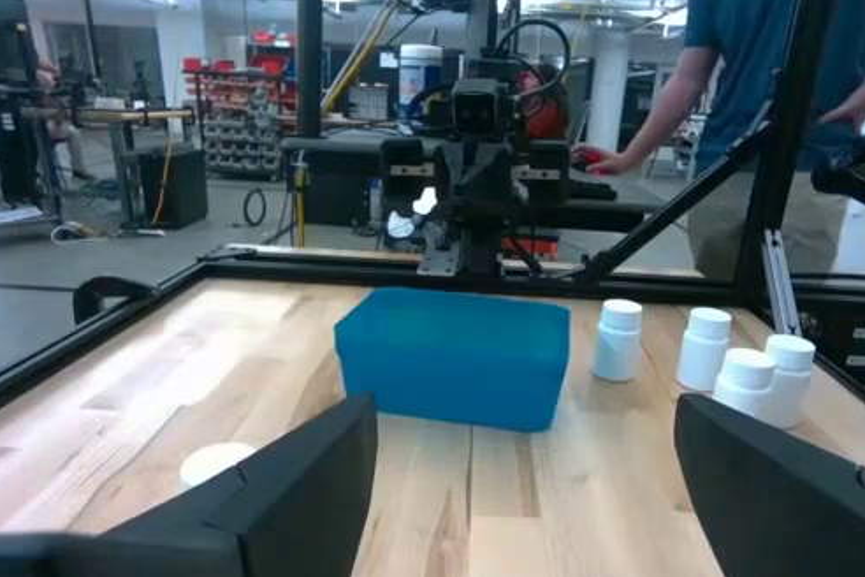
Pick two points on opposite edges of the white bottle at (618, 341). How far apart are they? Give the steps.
True size ≈ 8.2 cm
Edges: (613, 381), (624, 301)
Size in pixels = √((624 - 613)² + (381 - 301)²) = 81 px
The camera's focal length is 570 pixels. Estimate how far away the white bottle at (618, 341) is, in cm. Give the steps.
Depth = focal length × true size / size in pixels = 570 × 8.2 / 81 = 57.7 cm
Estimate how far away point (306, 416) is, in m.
0.483
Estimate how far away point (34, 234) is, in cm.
327.3
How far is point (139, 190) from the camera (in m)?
3.443
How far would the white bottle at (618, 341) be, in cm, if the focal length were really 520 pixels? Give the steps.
Depth = focal length × true size / size in pixels = 520 × 8.2 / 81 = 52.6 cm
